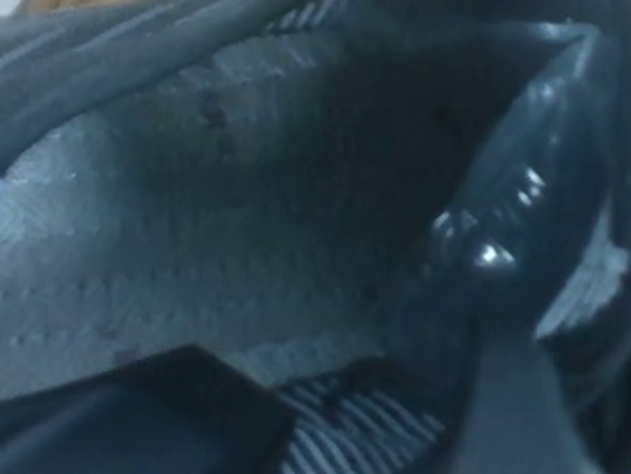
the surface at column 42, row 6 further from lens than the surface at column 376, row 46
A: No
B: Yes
B: Yes
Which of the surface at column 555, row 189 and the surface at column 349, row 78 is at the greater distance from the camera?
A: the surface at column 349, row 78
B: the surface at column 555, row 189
A: the surface at column 349, row 78
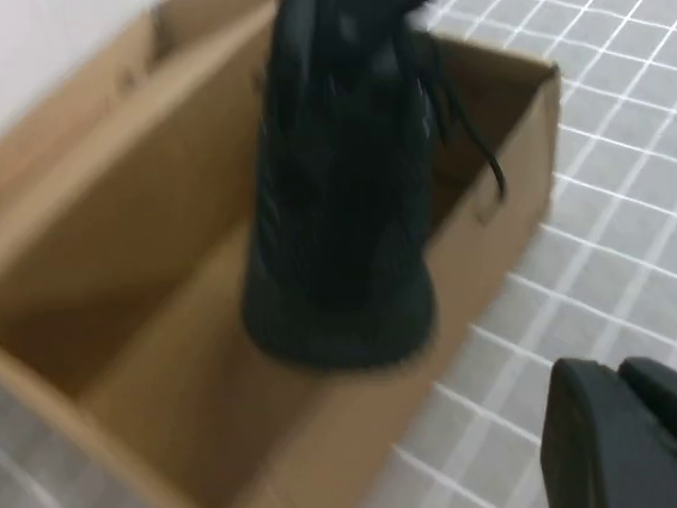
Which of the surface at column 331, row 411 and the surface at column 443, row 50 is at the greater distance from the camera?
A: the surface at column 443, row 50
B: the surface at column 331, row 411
A: the surface at column 443, row 50
